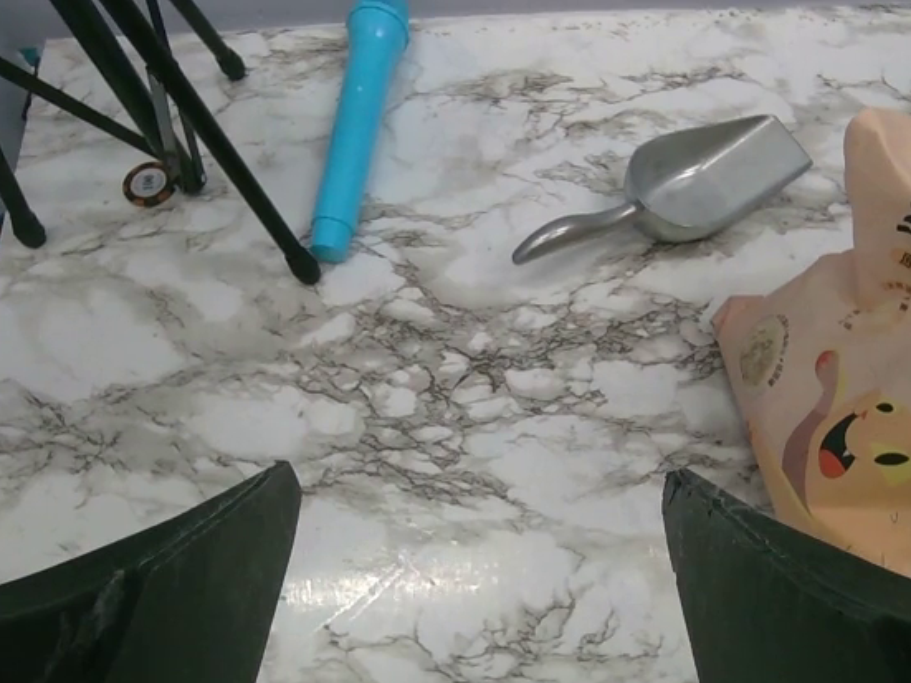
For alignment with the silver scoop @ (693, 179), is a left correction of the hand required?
no
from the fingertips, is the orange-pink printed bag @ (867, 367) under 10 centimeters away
no
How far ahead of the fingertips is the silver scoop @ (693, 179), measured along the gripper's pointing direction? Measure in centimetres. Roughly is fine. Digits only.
34
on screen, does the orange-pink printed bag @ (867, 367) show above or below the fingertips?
above
